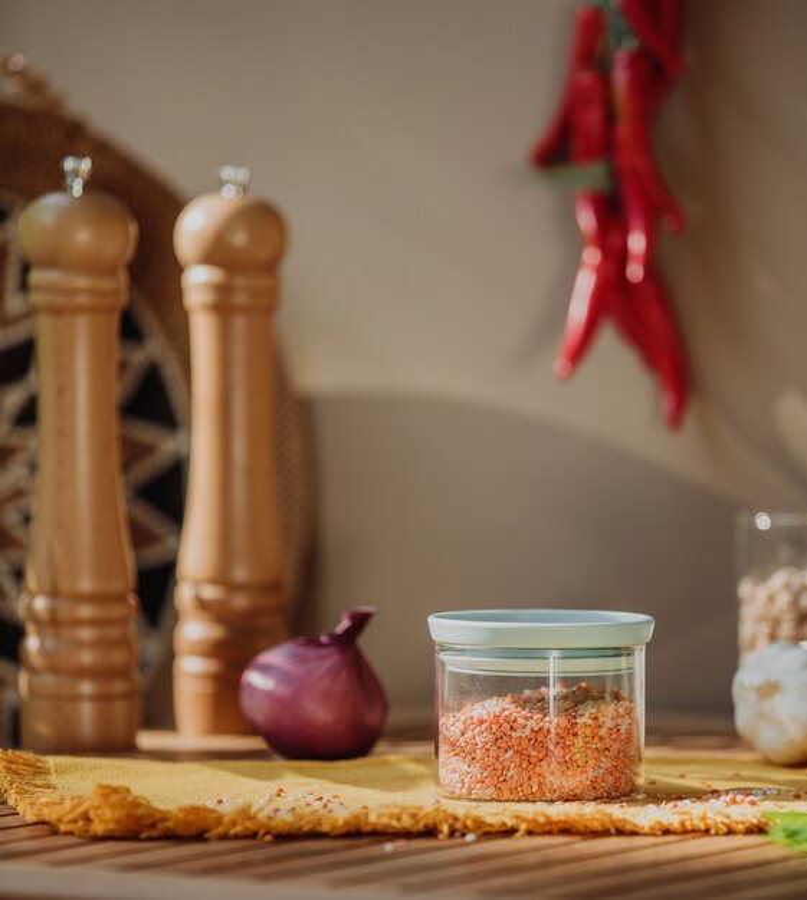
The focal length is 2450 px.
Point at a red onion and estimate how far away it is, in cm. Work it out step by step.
Pixel: (317, 695)
Opposite edges: (253, 726), (368, 667)
Size in pixels = sqrt((368 - 253)^2 + (726 - 667)^2) = 129 px
Actual size: about 6.5 cm
Distance from the camera = focal length * actual size / size in pixels = 2450 * 6.5 / 129 = 123.4 cm
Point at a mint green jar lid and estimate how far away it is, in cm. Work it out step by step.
Pixel: (541, 627)
Opposite edges: (429, 627), (650, 630)
Size in pixels = sqrt((650 - 429)^2 + (630 - 627)^2) = 221 px
Actual size: about 10.0 cm
Distance from the camera = focal length * actual size / size in pixels = 2450 * 10.0 / 221 = 110.9 cm
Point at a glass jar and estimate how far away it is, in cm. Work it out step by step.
Pixel: (538, 702)
Opposite edges: (438, 702), (642, 705)
Size in pixels = sqrt((642 - 438)^2 + (705 - 702)^2) = 204 px
Actual size: about 9.2 cm
Distance from the camera = focal length * actual size / size in pixels = 2450 * 9.2 / 204 = 110.5 cm
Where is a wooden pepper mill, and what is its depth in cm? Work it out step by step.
Pixel: (79, 480)
Opposite edges: (75, 157), (79, 748)
Size in pixels = sqrt((79 - 75)^2 + (748 - 157)^2) = 591 px
Actual size: about 30.8 cm
Distance from the camera = focal length * actual size / size in pixels = 2450 * 30.8 / 591 = 127.7 cm
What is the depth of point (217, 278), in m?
1.338
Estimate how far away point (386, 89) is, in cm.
153.7
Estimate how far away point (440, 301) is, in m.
1.518
